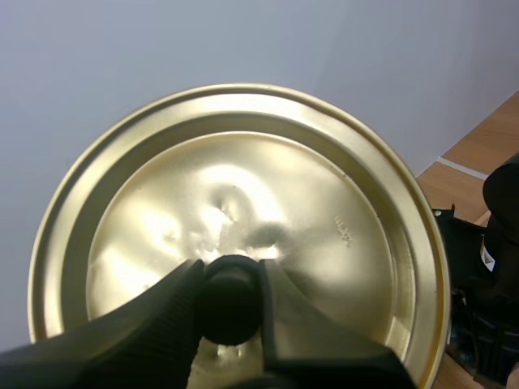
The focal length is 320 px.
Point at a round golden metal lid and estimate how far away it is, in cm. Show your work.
Position in the image: (260, 172)
Opposite edges: (51, 201), (442, 247)
Size in the image = sqrt((442 - 51)^2 + (247 - 201)^2) = 394 px
Physical size ≈ 16.8 cm
Depth = focal length * physical size / size in the image = 320 * 16.8 / 394 = 13.6 cm
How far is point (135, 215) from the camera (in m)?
0.146
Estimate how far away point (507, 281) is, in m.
0.250
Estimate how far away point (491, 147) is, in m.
0.590
